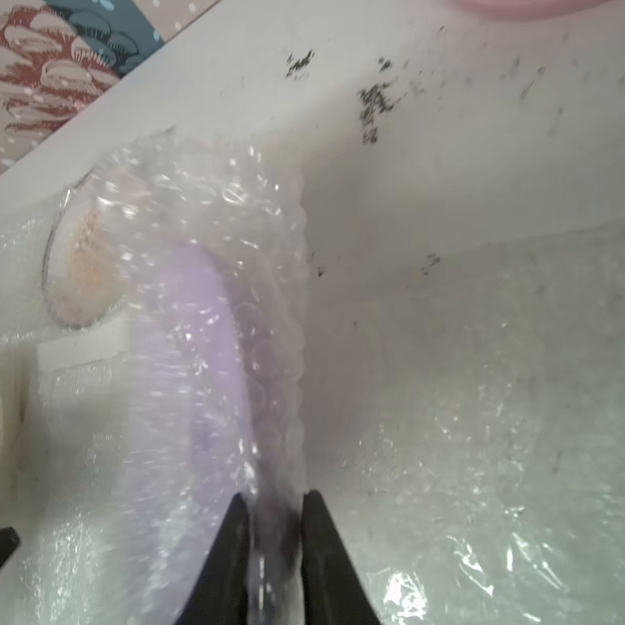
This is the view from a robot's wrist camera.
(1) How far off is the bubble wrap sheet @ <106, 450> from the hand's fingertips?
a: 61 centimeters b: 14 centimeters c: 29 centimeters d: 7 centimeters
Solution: c
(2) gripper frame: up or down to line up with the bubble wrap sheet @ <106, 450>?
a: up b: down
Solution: b
